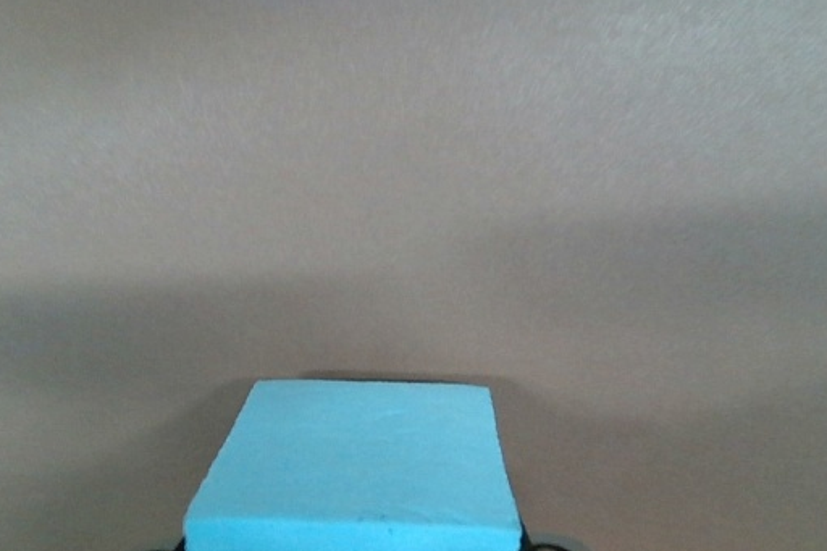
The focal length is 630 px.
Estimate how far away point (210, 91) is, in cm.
17.1
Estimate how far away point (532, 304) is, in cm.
17.6
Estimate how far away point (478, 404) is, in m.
0.154
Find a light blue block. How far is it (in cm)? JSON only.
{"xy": [354, 524], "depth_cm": 10.7}
